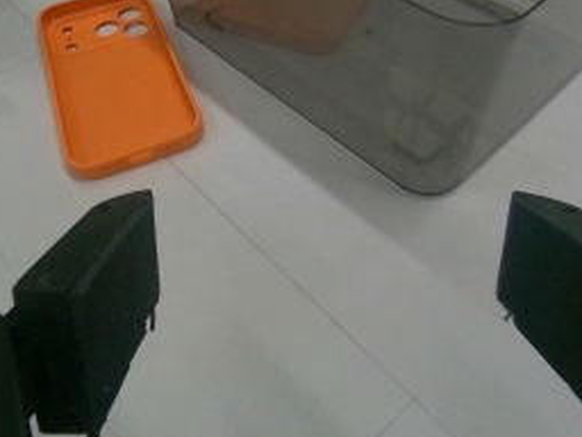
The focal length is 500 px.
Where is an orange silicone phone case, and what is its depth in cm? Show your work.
Location: (126, 105)
Endpoints: (53, 99), (176, 58)
Size in pixels = sqrt((176 - 53)^2 + (99 - 58)^2) = 130 px
True size ≈ 7.8 cm
Distance = focal length * true size / size in pixels = 500 * 7.8 / 130 = 30.0 cm
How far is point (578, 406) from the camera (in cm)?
18.4
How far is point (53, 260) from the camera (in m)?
0.07
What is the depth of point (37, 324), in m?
0.07
